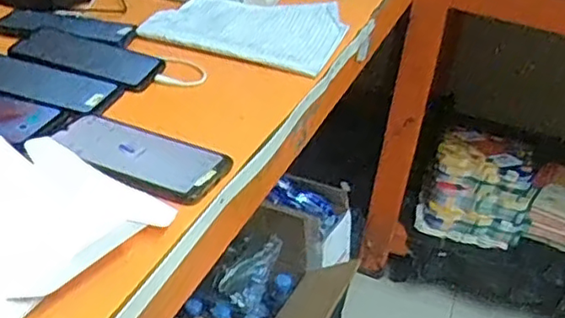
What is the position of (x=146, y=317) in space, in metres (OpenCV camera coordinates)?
(-0.109, 0.128, 0.517)

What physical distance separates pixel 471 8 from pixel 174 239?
1.14 meters

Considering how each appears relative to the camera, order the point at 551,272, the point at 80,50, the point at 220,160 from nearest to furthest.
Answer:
1. the point at 220,160
2. the point at 80,50
3. the point at 551,272

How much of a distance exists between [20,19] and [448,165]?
1148 mm

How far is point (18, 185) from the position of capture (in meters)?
0.53

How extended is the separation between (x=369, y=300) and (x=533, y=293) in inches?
15.78

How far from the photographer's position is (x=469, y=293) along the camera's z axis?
5.137 feet

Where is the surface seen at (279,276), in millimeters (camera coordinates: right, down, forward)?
(-5, 215, 1174)

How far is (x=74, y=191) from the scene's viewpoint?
0.53 metres

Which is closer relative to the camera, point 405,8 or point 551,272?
point 405,8

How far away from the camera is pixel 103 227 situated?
0.50 metres

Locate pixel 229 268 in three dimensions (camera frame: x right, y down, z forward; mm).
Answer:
(-92, 192, 1122)

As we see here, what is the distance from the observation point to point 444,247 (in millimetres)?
1612

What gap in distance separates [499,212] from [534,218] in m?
0.10

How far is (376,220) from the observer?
5.340 ft

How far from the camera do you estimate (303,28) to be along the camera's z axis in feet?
2.81

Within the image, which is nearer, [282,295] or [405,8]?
[282,295]

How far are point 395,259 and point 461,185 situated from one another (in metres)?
0.26

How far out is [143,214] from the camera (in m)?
0.51

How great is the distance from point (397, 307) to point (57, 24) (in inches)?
43.21

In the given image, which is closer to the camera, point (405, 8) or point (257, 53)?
point (257, 53)

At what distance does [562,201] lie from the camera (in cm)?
171.2

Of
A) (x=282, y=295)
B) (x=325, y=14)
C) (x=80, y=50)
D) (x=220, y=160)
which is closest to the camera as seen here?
(x=220, y=160)
